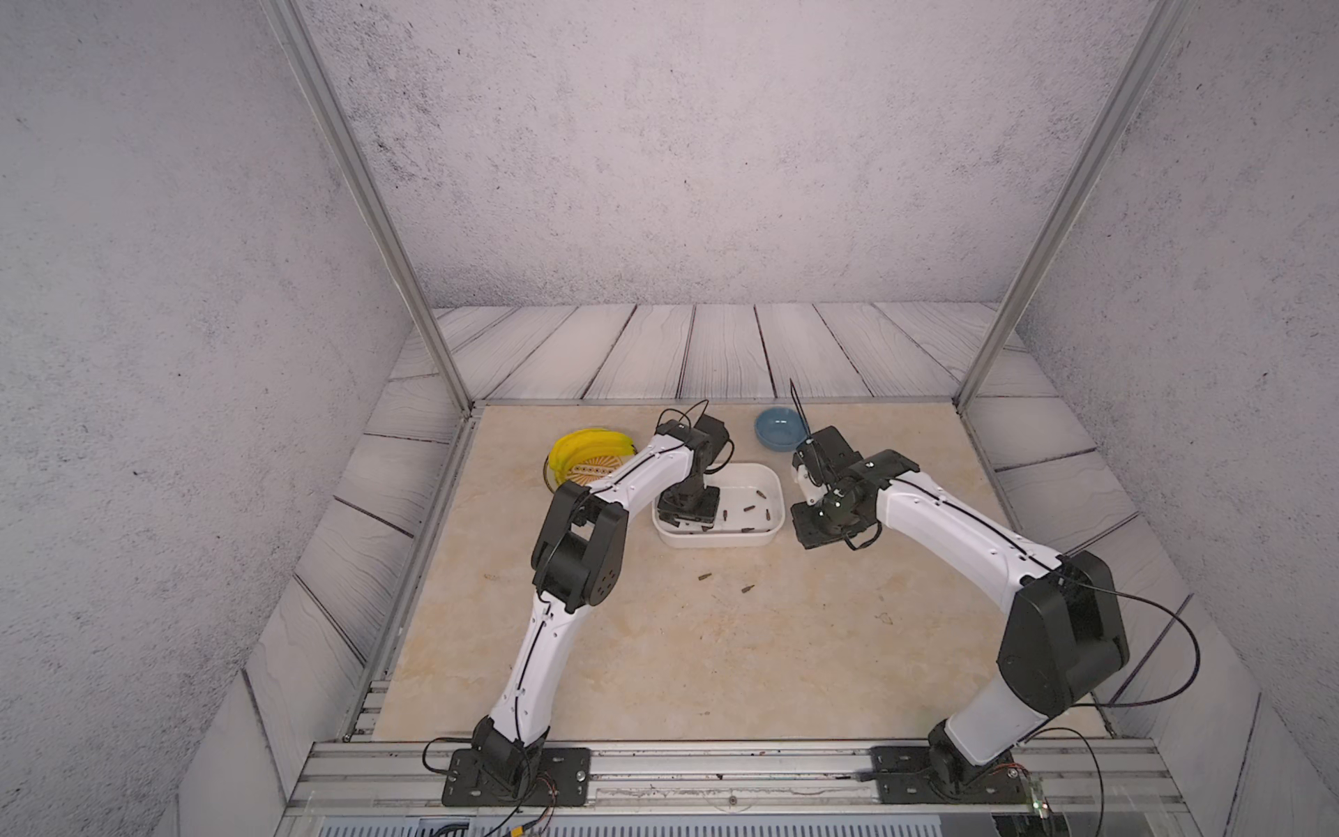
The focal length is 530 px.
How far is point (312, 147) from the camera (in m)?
0.782
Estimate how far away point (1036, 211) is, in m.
0.935
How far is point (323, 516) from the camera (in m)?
0.785
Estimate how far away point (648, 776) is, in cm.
76.0
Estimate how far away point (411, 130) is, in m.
0.832
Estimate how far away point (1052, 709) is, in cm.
45.7
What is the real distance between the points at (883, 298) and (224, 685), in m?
1.194
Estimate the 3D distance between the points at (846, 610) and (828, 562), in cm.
9.3
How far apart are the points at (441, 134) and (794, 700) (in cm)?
104.9
